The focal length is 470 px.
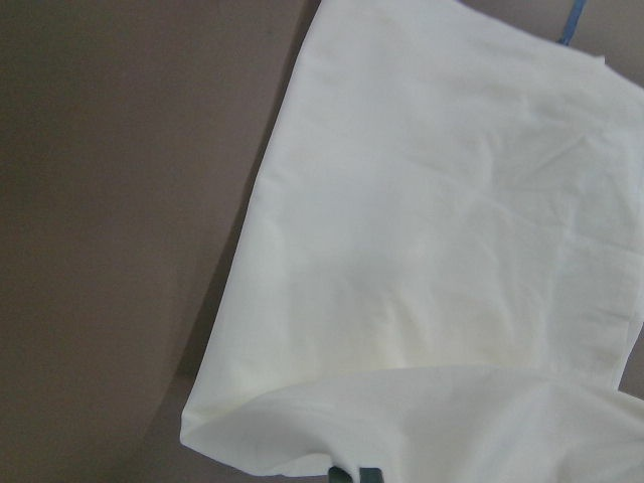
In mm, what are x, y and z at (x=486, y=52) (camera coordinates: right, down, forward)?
(117, -136, 333)

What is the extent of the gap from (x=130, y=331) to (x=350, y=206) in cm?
15.5

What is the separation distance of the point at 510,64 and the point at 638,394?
0.289 meters

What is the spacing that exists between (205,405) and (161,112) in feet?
0.573

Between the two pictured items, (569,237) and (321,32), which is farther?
(569,237)

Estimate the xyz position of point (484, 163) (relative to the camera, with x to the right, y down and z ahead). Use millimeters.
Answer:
(116, -57, 335)

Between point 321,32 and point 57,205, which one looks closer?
point 57,205

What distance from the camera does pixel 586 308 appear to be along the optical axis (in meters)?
0.360

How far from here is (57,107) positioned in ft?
0.859

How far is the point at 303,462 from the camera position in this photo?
18.3 centimetres

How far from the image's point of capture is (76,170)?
26.5 cm

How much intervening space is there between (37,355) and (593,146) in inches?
15.93

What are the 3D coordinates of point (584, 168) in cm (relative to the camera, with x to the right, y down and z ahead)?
(20.1, -5.8, 35.8)

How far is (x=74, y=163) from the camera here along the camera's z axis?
0.265 m

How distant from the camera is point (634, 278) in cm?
37.4

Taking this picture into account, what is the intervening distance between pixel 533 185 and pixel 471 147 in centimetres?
5.9

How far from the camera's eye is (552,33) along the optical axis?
1.169 feet

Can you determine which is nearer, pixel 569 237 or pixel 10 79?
pixel 10 79

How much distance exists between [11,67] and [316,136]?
6.89 inches

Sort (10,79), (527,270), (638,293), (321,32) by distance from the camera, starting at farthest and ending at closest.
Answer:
(638,293) > (527,270) > (321,32) > (10,79)

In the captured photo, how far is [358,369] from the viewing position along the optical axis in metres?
0.302

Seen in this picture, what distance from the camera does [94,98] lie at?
0.267 meters

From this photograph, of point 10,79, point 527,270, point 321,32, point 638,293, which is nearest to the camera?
point 10,79
